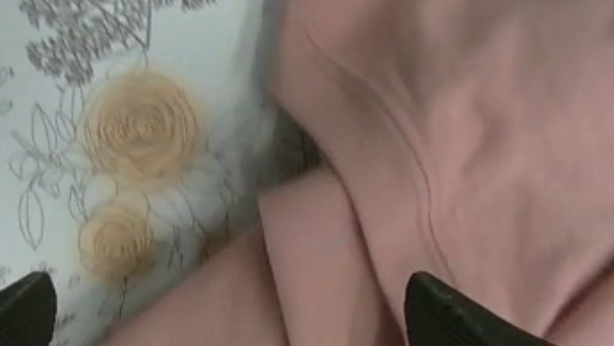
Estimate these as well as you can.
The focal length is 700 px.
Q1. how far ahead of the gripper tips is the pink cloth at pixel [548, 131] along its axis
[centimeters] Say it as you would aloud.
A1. seven centimetres

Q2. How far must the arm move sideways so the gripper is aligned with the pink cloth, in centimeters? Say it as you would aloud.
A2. right: nine centimetres

